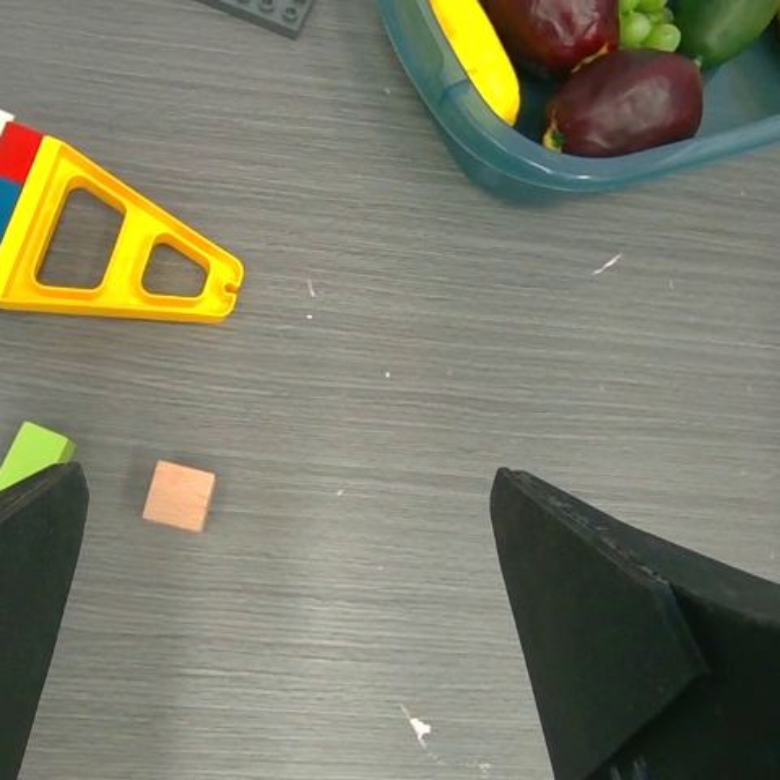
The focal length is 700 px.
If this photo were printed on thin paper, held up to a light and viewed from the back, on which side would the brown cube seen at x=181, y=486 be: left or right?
right

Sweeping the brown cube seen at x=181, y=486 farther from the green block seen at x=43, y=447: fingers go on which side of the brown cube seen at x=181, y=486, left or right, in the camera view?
left

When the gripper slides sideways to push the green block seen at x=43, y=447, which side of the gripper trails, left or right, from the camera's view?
right

